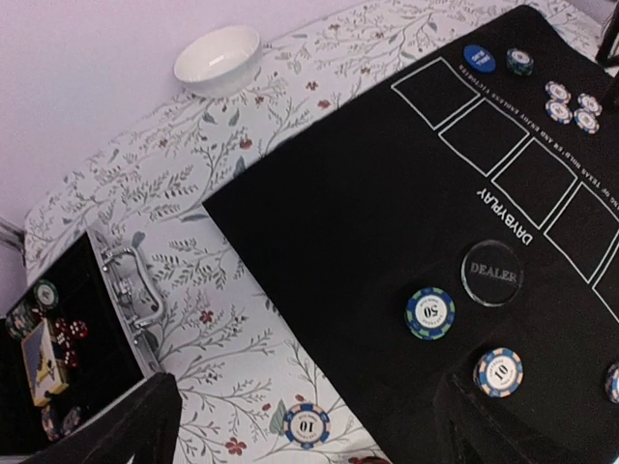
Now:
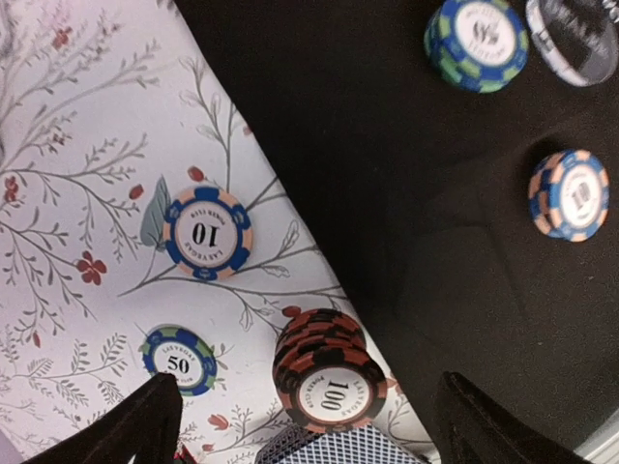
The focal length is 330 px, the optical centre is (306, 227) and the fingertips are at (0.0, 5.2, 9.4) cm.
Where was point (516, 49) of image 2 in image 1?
[448, 313]
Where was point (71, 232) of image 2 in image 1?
[222, 427]
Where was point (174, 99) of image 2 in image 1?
[284, 361]
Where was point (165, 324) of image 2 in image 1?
out of view
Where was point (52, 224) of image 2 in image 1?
[208, 422]
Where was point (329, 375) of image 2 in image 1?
out of view
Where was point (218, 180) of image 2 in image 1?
[311, 400]
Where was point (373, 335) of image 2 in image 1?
out of view
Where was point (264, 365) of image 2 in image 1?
out of view
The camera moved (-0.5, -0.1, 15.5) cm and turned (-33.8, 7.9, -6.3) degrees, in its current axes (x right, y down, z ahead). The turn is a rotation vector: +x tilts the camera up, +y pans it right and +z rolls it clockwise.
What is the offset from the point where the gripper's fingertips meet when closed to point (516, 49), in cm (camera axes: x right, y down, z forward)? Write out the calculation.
In image 1: (448, 313)
Lens distortion: too large to triangulate
Depth ≈ 9.8 cm
Right of the camera ≈ 8.3 cm
Down from the camera ≈ -7.0 cm
Offset = (right, down, depth) - fingertips = (8.3, -7.0, 9.8) - (0.0, 5.2, 9.4) = (8.3, -12.2, 0.4) cm
Between the fingers? no
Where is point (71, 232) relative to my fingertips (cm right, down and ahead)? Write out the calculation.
In image 1: (222, 427)
Lens distortion: too large to triangulate
Depth ≈ 13.9 cm
Right of the camera ≈ -12.0 cm
Down from the camera ≈ 0.3 cm
Offset = (right, down, depth) - fingertips = (-12.0, 0.3, 13.9) - (0.0, 5.2, 9.4) = (-12.0, -4.9, 4.5) cm
Between the fingers? no
